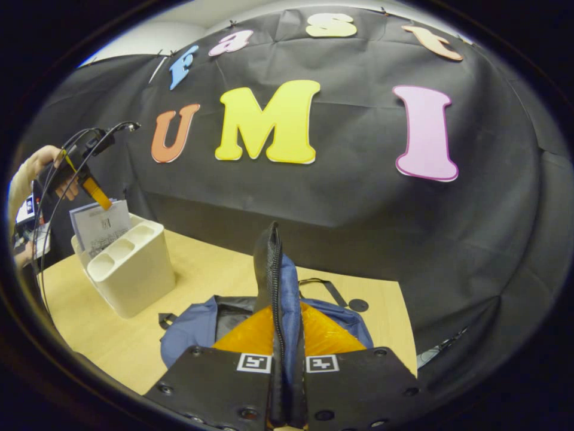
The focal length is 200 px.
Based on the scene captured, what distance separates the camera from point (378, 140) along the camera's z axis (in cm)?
40.2

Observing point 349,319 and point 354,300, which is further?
point 354,300

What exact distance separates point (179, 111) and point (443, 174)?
3.256 ft

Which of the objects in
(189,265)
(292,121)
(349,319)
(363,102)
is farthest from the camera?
(189,265)

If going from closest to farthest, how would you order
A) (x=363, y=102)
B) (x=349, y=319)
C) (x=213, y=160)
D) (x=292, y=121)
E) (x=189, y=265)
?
(x=349, y=319)
(x=363, y=102)
(x=292, y=121)
(x=189, y=265)
(x=213, y=160)

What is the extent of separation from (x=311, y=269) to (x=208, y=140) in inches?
24.42

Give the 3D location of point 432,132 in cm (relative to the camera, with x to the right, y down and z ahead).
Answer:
(35.9, -23.9, 32.5)

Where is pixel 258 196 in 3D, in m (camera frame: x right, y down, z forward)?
(-0.085, -0.064, 0.566)

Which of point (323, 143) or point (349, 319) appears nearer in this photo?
point (349, 319)

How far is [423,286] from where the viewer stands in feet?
1.437

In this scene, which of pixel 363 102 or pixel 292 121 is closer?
pixel 363 102

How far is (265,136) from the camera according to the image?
0.522 meters

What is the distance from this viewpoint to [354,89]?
1.286 ft

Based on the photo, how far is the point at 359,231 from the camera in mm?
483

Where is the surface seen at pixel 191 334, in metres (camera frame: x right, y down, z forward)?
(-0.182, 0.249, 0.253)

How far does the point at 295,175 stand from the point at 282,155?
2.99 inches

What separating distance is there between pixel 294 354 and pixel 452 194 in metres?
0.523

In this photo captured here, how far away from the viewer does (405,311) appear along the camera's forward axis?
374 mm

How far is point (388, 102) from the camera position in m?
0.364

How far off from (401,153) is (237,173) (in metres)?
0.481

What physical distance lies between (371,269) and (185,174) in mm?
762

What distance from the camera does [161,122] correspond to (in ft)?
2.178

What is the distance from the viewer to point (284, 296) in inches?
5.08
